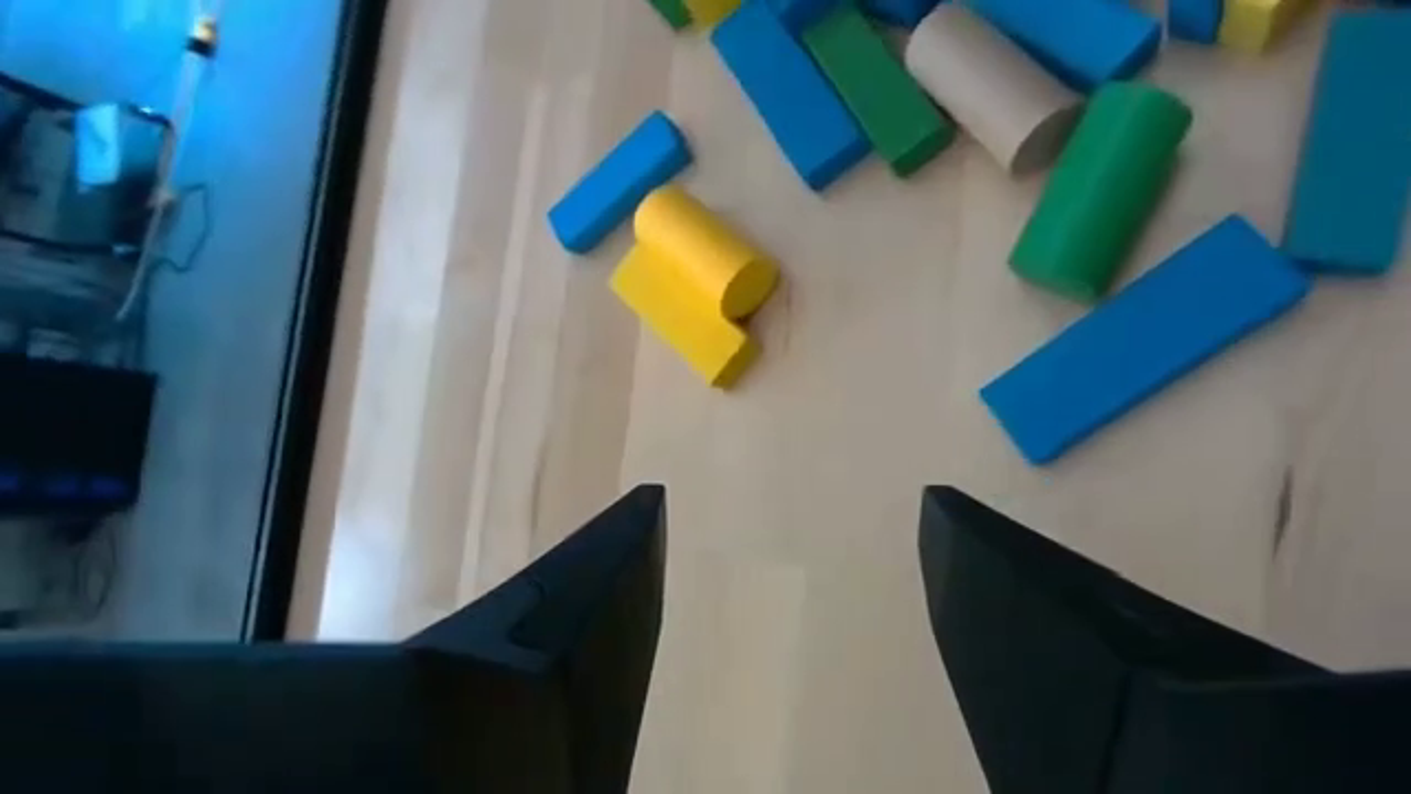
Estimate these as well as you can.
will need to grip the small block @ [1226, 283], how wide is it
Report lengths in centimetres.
The small block @ [1226, 283]: about 3.0 cm.

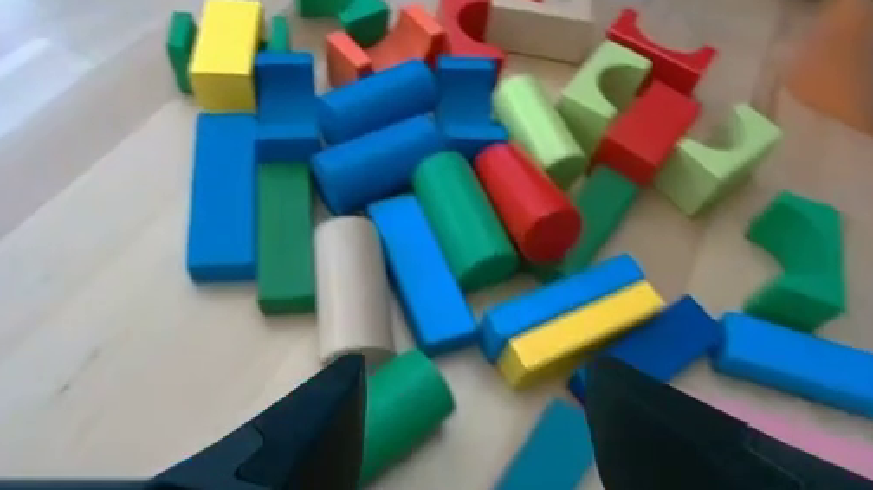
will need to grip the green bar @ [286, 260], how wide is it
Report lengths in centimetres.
The green bar @ [286, 260]: about 2.3 cm.

